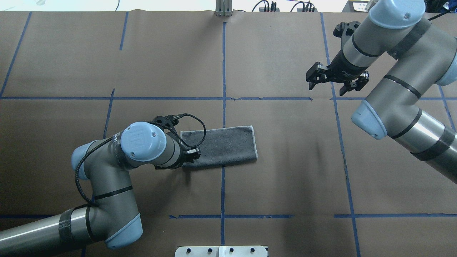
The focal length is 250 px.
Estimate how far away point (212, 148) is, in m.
0.821
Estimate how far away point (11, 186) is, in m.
0.776
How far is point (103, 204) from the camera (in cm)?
49.1
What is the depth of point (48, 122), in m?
0.857
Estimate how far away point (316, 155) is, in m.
0.826
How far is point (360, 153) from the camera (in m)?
0.828
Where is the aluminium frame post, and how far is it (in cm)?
(223, 8), 99.0 cm
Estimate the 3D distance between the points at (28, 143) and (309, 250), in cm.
95.4
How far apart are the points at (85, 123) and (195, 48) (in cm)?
48.1
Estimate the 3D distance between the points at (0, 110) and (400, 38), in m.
1.182
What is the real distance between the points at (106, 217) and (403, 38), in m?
0.647
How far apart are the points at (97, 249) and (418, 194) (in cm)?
99.0
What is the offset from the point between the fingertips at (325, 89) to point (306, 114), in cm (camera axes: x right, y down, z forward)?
-1.0, 6.3, 14.9
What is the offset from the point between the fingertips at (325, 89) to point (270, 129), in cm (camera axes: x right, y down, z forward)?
-14.3, 11.8, 12.2
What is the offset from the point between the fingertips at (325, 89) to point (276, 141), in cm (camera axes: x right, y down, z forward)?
-12.3, 15.6, 10.6
